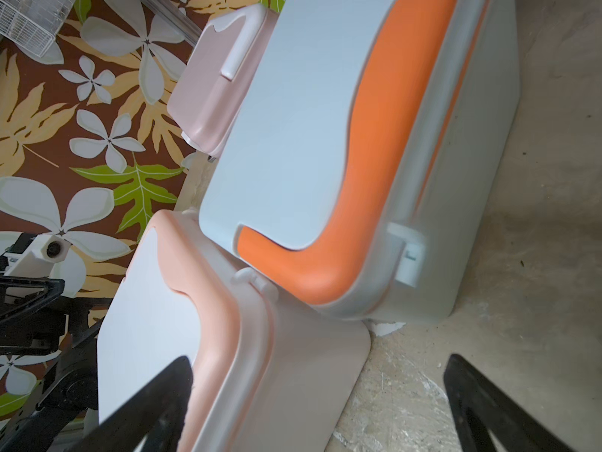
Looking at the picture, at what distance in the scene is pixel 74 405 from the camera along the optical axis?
1.273 ft

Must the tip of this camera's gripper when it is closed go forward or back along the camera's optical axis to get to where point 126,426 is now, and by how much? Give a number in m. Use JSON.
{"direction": "back", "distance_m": 0.027}

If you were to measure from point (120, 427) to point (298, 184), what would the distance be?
0.326ft

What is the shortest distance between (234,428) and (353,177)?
5.45 inches

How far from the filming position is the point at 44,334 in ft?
1.145

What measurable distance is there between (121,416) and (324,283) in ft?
0.227

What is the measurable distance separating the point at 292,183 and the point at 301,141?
0.88 inches

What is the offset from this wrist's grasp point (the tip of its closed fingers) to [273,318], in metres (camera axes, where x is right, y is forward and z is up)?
(-0.022, 0.058, -0.001)

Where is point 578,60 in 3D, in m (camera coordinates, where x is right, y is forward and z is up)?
(0.218, 0.185, 0.121)

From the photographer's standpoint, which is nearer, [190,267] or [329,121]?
[329,121]

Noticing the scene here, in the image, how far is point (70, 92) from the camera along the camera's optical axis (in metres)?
0.620

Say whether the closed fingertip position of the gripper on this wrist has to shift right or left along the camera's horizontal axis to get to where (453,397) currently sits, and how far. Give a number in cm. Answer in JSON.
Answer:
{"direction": "right", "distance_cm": 4.8}

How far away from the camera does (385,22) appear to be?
0.378 feet

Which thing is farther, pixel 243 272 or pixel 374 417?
pixel 374 417

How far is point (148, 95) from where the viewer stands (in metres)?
0.724

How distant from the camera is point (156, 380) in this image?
3.22 inches

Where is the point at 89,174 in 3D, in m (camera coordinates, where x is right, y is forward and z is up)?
(-0.519, 0.656, 0.119)

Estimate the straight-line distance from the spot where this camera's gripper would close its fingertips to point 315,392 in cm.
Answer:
12.2

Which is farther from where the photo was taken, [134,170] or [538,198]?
[134,170]

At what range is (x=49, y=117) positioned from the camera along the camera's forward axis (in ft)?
1.971

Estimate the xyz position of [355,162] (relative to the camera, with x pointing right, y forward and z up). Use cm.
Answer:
(2.3, 10.4, 2.5)

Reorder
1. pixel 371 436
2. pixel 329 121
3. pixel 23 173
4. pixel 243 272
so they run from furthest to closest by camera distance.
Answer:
pixel 23 173 > pixel 371 436 > pixel 243 272 > pixel 329 121

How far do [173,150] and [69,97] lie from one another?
23.4 centimetres

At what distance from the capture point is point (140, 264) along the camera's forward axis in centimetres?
25.1

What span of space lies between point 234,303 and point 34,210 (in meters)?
0.716

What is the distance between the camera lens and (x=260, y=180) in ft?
0.497

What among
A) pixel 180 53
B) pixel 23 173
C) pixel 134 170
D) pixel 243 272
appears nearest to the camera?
pixel 243 272
